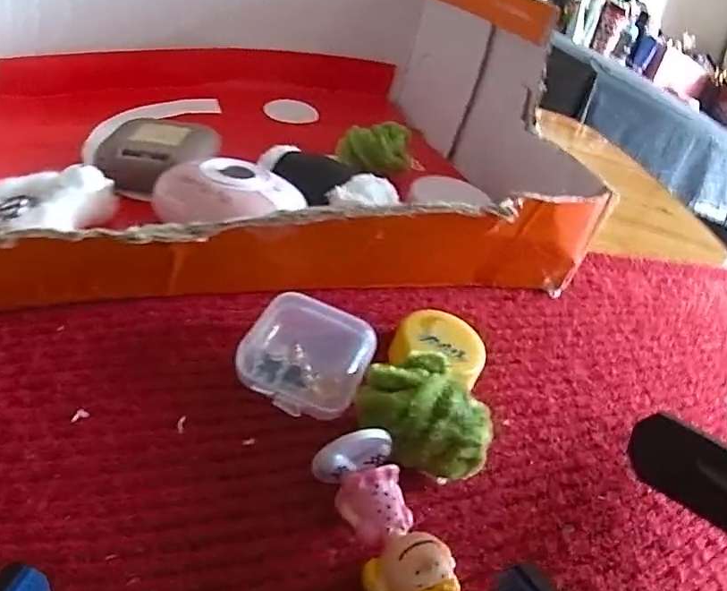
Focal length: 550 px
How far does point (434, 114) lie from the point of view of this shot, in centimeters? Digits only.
33.4
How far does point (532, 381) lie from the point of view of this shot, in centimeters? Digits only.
20.1
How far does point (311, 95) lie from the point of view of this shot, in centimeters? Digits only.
34.8
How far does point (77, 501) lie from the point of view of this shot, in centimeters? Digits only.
11.5
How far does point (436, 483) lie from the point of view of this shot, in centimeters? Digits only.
15.3
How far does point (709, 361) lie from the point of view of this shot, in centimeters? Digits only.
26.7
